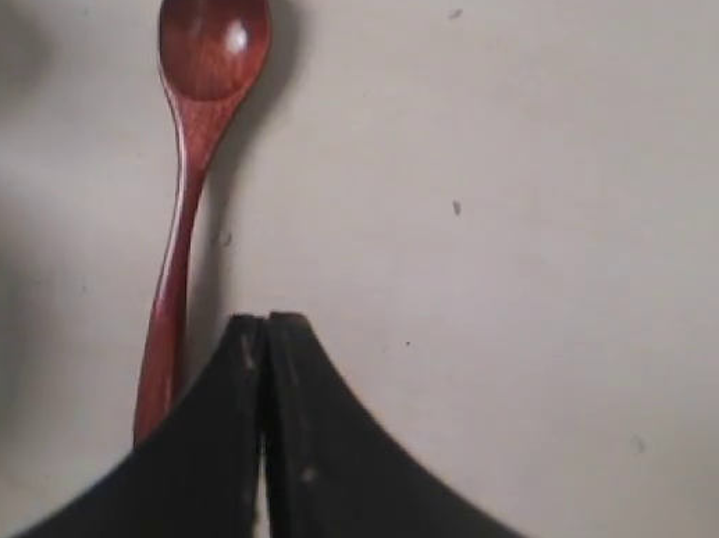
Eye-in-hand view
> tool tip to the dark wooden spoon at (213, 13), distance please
13.8 cm.
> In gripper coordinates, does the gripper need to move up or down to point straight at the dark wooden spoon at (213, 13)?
Up.
